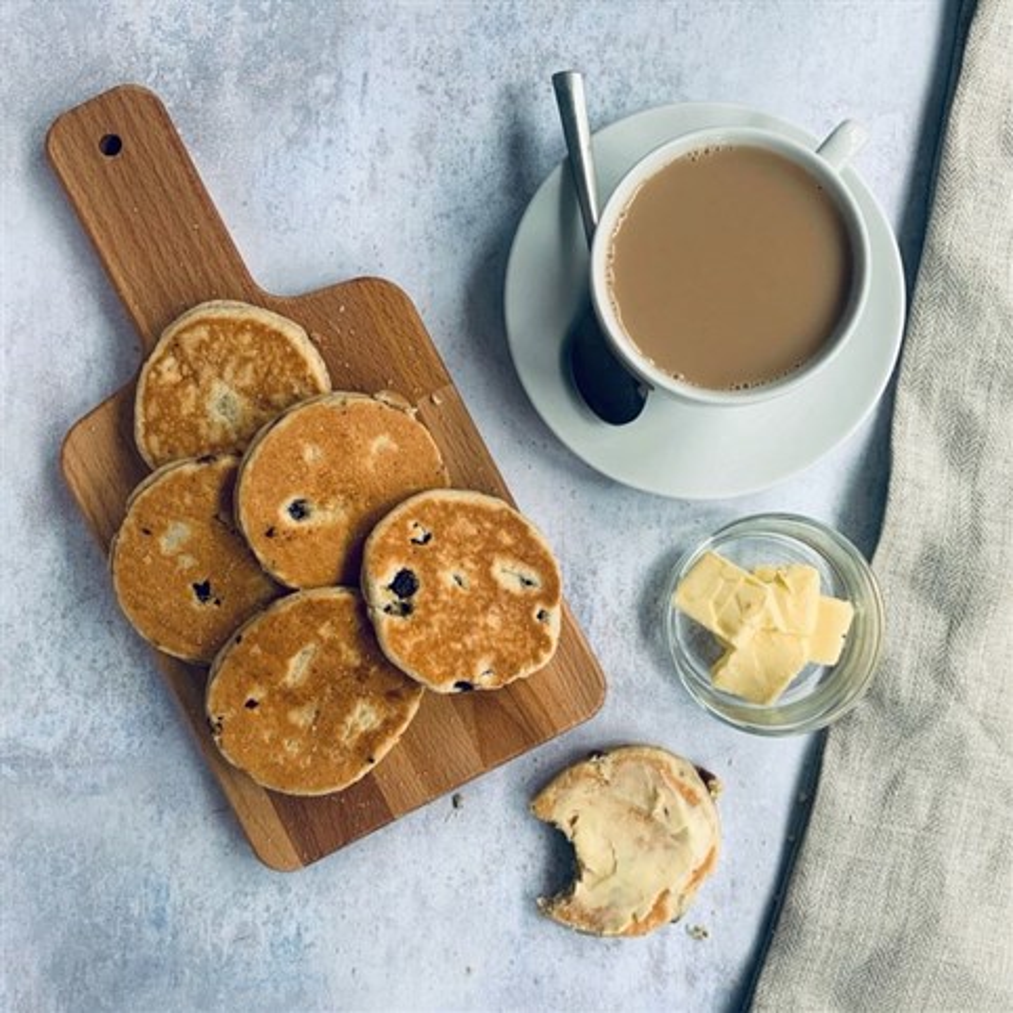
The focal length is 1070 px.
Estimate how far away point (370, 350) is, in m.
0.393
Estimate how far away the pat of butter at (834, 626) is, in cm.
40.0
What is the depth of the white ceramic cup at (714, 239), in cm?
35.0
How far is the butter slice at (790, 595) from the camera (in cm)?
39.8
